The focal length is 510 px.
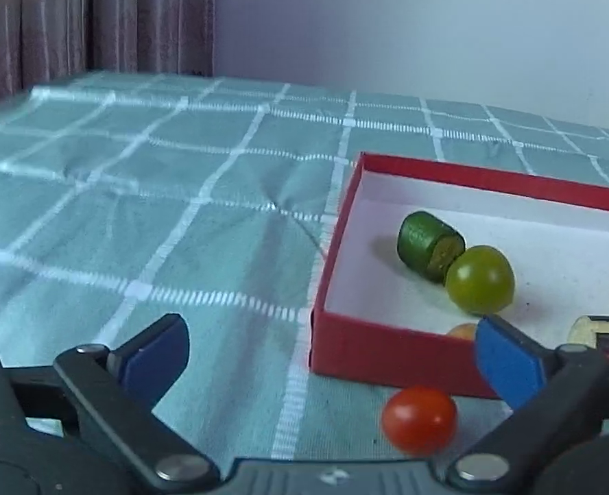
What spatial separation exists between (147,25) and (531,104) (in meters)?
0.952

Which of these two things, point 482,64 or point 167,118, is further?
point 482,64

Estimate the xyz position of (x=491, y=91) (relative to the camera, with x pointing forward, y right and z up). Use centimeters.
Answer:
(111.5, 44.1, 36.5)

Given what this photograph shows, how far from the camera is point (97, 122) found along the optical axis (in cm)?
48.0

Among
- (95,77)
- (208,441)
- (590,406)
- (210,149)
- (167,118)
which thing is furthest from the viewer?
(95,77)

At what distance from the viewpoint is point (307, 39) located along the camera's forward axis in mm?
1222

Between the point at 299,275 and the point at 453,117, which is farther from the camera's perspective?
the point at 453,117

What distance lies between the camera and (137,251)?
28.5 cm

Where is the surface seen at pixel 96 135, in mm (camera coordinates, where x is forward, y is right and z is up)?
(445, -196, 101)

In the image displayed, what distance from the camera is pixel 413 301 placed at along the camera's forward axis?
0.262 meters

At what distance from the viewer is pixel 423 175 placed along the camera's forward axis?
34.8cm

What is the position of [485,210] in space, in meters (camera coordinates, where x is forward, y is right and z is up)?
(0.347, 0.128, 0.025)

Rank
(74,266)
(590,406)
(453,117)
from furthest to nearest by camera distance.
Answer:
(453,117) → (74,266) → (590,406)

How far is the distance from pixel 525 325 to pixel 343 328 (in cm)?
11.0

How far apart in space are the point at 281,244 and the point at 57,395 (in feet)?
0.726

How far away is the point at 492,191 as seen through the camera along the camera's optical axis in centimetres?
34.4

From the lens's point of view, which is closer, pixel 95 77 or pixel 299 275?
pixel 299 275

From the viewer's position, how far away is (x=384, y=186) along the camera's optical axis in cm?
35.3

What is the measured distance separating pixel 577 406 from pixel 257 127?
45.2 centimetres

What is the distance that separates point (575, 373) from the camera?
8.5 centimetres

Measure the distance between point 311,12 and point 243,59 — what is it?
0.767 ft

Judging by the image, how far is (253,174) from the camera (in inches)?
15.42

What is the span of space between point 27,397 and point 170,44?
50.62 inches
